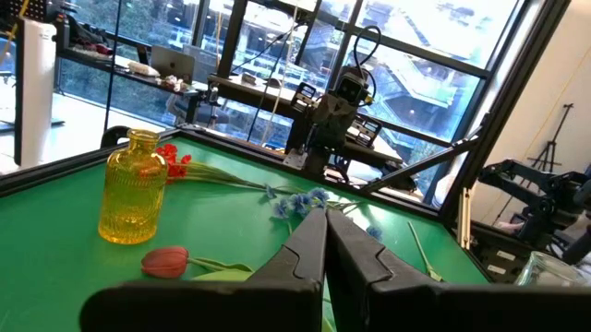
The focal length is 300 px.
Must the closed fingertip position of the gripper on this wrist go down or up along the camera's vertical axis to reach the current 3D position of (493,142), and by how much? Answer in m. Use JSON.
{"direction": "up", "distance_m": 0.087}

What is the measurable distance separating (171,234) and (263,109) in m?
0.80

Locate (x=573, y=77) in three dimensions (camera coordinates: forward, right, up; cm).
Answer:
(315.6, 293.9, 99.4)

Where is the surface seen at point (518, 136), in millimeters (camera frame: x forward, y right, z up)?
(3362, 2504, 389)

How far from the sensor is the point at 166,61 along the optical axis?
2403 millimetres

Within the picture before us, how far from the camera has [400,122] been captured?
352.6 centimetres

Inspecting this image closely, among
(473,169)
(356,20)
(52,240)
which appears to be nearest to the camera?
(52,240)

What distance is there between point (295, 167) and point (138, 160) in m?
0.50

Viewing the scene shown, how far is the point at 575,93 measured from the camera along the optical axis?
3187 mm

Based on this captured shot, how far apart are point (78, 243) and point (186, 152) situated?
15.19 inches

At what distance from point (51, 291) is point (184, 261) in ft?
0.38

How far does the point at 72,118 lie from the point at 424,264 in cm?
350.2

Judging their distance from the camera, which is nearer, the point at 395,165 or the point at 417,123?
the point at 395,165

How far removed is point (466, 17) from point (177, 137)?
3587 millimetres

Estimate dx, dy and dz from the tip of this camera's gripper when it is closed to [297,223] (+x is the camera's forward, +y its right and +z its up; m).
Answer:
(0.430, -0.010, -0.077)

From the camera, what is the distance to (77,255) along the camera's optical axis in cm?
31.5

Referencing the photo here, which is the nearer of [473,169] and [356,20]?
[473,169]

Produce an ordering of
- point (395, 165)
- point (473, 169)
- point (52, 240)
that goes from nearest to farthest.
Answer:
point (52, 240)
point (473, 169)
point (395, 165)

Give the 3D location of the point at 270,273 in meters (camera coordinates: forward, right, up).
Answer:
(0.060, -0.006, -0.021)

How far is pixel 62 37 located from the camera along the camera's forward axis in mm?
2021

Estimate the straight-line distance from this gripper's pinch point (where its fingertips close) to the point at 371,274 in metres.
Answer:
0.05

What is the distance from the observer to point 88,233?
350 mm

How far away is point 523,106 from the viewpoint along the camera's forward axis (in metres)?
3.29

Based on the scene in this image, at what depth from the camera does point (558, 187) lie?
709 millimetres

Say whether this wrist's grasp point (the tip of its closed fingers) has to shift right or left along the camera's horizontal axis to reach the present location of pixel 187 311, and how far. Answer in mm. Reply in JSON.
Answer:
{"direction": "left", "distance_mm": 23}

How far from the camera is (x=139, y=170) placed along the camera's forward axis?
32.7cm

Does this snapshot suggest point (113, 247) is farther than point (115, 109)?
No
